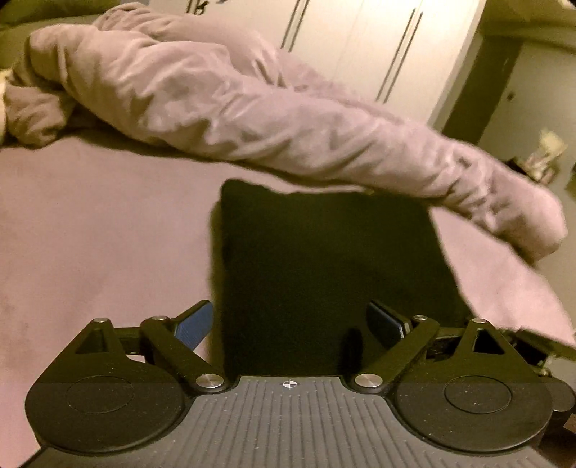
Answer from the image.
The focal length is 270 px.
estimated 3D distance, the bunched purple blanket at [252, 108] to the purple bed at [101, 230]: 12.6 inches
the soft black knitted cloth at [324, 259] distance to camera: 8.0 inches
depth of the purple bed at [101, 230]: 10.0 inches
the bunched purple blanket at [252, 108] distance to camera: 17.0 inches
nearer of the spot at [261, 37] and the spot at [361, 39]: the spot at [261, 37]
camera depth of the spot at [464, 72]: 103.3 inches
